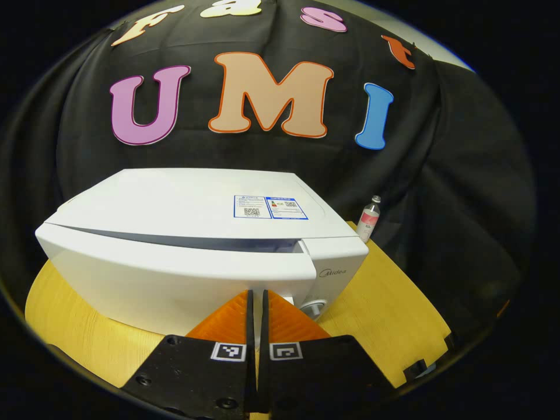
Weighing the small bottle at 368,218 against the white microwave oven at 189,210 for camera distance, the nearer is the white microwave oven.
The yellow table at 387,303 is at a depth of 13.7 inches.
The small bottle at 368,218 and the yellow table at 387,303 are 11.5 inches apart.
In this image, the depth of the spot at 216,345 is roughly 2.3 inches.
The camera sees the spot at 191,223 at a depth of 6.4 inches.
Depth-wise, of the spot at 132,140 and the spot at 369,154, the nearer is the spot at 132,140.
